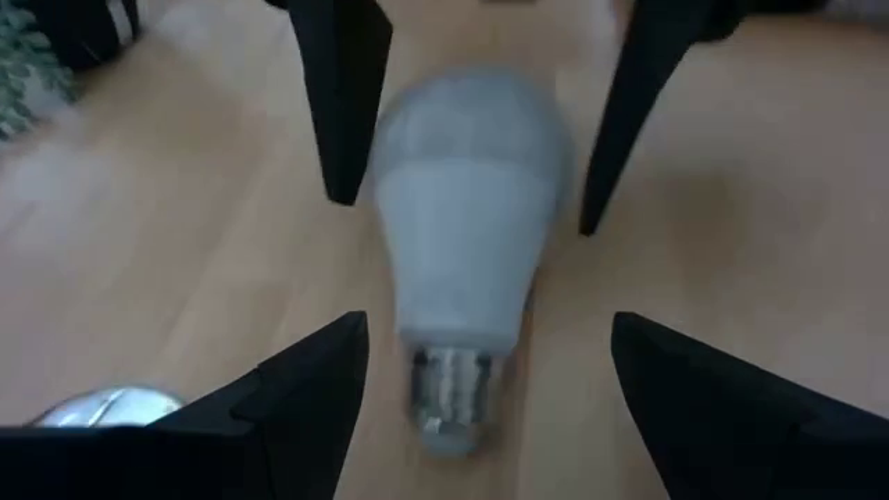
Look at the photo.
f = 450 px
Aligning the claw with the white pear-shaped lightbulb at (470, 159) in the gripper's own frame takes zero centimetres left and four centimetres up.
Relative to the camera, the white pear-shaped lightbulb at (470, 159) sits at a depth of eleven centimetres.
